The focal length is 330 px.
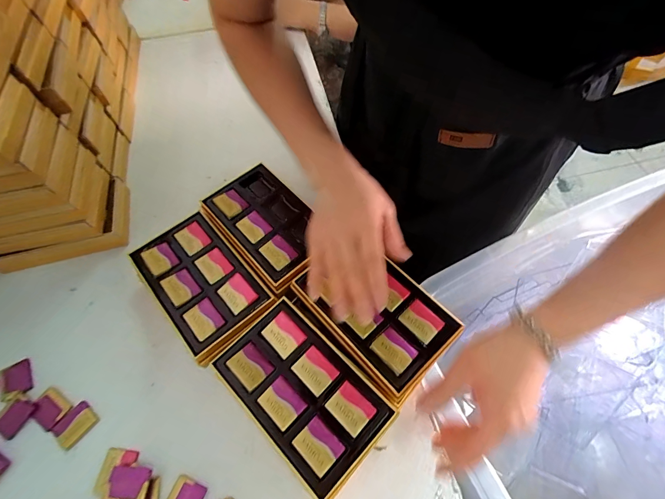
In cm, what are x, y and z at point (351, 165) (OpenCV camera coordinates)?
(1.9, -8.6, 34.2)

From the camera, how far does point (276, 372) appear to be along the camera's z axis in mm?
331

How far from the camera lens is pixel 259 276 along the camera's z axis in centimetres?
38.3

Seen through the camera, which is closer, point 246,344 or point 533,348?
point 533,348

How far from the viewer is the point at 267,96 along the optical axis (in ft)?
1.13

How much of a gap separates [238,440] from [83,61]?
554 mm

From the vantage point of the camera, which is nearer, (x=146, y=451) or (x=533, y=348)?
(x=533, y=348)

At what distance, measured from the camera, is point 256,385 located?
32.4cm

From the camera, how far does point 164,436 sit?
1.185 feet

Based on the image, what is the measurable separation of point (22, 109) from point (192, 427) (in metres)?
0.38

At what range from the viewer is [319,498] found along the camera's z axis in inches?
11.17

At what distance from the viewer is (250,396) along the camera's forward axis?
0.32m

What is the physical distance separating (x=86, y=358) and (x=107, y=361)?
0.086 feet

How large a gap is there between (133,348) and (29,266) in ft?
0.69

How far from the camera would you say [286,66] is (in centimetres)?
35.7

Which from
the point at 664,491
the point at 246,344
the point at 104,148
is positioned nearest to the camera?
the point at 246,344

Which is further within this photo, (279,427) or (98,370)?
(98,370)

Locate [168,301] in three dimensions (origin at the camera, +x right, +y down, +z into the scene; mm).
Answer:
(-180, 57, 368)

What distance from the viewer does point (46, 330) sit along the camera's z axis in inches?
17.06

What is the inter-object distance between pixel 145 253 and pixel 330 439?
11.57 inches

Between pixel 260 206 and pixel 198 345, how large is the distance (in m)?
0.18

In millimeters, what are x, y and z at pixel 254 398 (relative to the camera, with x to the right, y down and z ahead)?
(-74, 142, 320)

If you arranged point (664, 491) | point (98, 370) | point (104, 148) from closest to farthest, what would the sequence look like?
point (98, 370) < point (104, 148) < point (664, 491)
